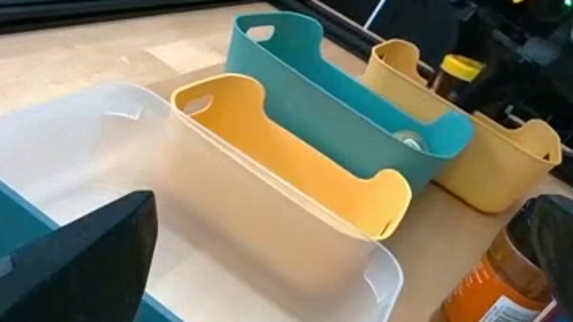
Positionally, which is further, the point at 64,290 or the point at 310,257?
the point at 310,257

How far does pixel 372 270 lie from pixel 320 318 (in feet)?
0.16

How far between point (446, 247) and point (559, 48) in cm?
18.2

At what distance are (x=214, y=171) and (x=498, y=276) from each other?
0.17 m

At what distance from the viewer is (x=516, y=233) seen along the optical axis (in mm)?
294

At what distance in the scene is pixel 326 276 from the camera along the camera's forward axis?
0.29 meters

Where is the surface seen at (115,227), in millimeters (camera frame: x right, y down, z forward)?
(-29, 11, 89)

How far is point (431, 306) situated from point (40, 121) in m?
0.27

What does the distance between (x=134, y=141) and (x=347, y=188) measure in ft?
0.50

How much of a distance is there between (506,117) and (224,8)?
16.21 inches

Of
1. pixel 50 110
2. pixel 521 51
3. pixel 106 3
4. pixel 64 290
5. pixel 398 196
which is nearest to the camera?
pixel 64 290

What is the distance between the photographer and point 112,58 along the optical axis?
44.4 centimetres

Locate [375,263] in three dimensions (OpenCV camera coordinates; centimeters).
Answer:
(4.5, 5.2, 26.7)

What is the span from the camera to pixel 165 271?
285mm

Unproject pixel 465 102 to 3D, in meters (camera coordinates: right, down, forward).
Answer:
(0.168, -0.055, 0.483)

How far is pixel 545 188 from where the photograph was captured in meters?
0.64

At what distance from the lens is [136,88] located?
0.29 metres

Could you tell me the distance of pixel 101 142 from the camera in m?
0.30

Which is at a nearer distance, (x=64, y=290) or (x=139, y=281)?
(x=64, y=290)

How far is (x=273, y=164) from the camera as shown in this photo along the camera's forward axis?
393 millimetres

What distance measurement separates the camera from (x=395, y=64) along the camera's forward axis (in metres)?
0.58

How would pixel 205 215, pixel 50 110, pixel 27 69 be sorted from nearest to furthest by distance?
pixel 50 110 < pixel 205 215 < pixel 27 69
